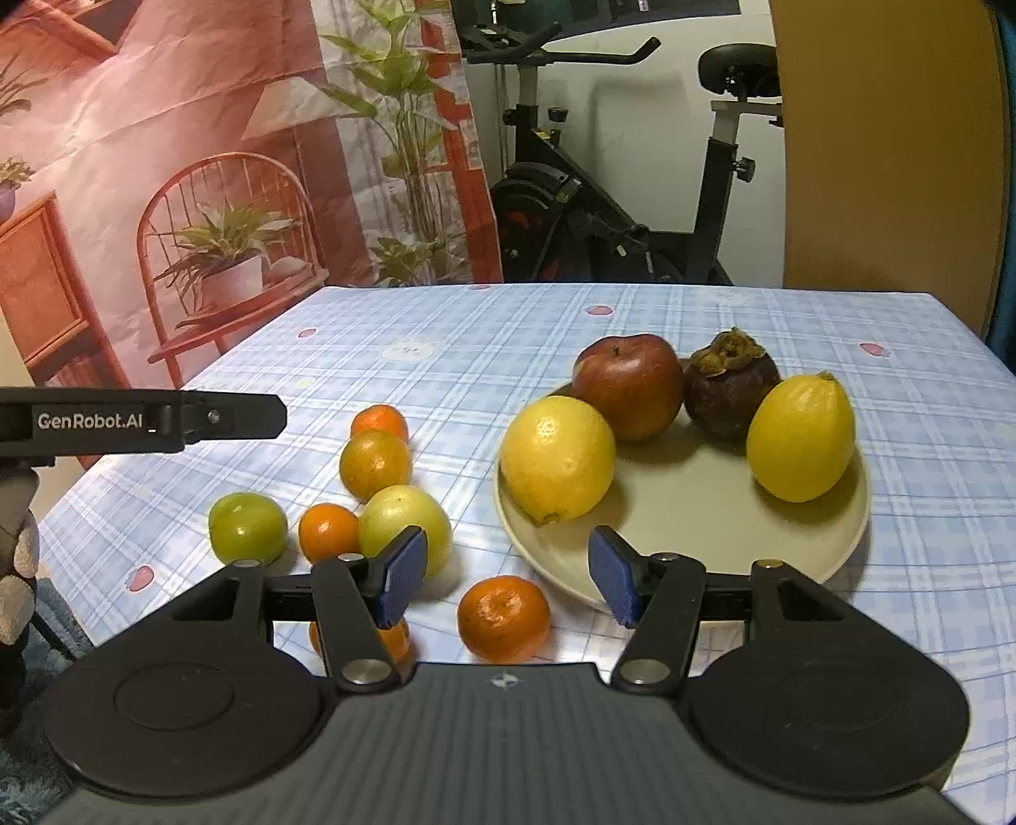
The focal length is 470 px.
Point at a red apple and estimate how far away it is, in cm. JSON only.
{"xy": [629, 376], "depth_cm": 23.3}
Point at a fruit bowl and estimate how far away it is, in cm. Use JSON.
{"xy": [686, 494], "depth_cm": 22.3}
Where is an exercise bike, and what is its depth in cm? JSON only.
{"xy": [562, 227], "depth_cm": 119.0}
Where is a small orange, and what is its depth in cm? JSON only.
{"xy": [502, 614], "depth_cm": 16.3}
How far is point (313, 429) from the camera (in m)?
0.35
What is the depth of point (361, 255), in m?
1.04
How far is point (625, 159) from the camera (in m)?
1.23
